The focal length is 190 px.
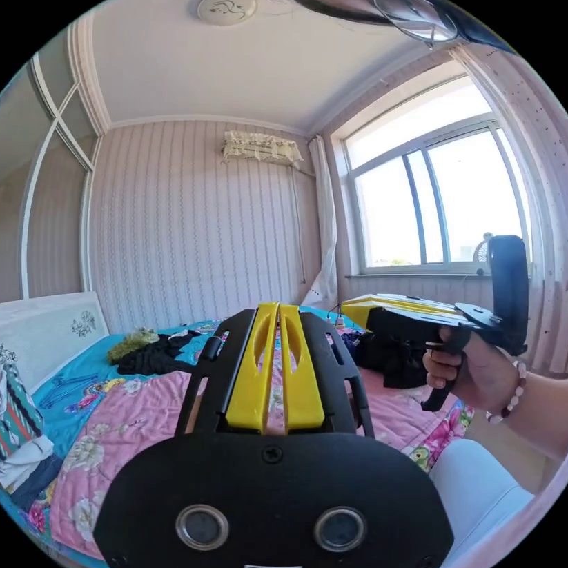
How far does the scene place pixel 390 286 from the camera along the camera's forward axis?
6.188 ft

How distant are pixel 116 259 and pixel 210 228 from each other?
1.12 m

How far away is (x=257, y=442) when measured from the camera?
0.04m

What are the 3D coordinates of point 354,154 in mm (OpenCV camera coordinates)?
(973, -1803, 2284)

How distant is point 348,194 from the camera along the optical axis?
2365 mm

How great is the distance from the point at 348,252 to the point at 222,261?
5.042 feet

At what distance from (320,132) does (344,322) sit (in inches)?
107.37

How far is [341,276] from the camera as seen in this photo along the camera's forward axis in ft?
8.25

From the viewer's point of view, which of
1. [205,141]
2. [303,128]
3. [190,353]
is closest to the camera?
[190,353]

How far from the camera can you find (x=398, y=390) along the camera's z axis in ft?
1.85

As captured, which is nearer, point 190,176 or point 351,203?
point 190,176

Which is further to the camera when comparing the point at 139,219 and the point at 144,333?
the point at 139,219

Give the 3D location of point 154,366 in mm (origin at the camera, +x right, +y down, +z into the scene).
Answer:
(-742, 456, 898)

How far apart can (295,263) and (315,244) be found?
0.43 meters

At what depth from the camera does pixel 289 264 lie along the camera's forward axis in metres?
2.50

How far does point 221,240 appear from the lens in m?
2.14

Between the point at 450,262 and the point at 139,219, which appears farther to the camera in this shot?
the point at 139,219

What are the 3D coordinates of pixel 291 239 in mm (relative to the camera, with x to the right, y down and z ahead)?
(100, -588, 2515)

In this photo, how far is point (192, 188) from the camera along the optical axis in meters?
1.96

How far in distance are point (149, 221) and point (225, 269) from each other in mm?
1036

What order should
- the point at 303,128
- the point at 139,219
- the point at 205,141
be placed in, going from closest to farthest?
the point at 139,219 → the point at 205,141 → the point at 303,128

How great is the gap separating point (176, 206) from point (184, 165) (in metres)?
0.55

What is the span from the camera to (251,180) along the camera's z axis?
2.26 m
